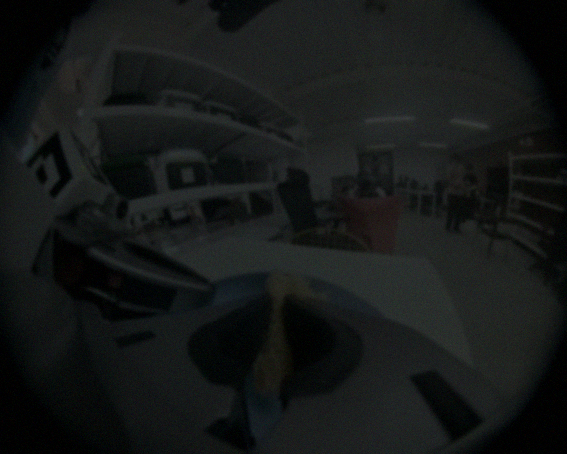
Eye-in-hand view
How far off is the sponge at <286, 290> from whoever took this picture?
0.4 feet.
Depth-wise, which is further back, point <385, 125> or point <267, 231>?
Point <385, 125>.
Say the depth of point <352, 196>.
4.7 feet.
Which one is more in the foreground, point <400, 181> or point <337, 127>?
Point <337, 127>.
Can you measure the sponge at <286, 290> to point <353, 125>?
16.0 feet.
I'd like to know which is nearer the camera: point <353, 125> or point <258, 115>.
Point <258, 115>.
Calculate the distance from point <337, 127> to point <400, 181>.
10.8 feet.
